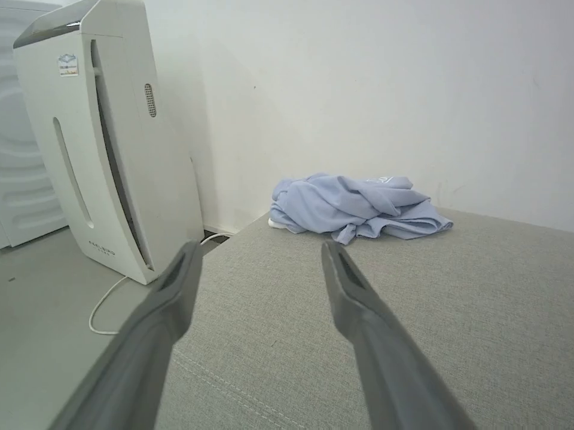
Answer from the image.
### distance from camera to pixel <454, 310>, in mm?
308 mm

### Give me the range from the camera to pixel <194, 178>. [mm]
1083 mm

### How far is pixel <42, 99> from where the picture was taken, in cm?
74.7 cm

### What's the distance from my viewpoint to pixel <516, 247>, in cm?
40.8 cm

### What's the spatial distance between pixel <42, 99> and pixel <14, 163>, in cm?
49.5 cm

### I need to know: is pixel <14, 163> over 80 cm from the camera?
Yes

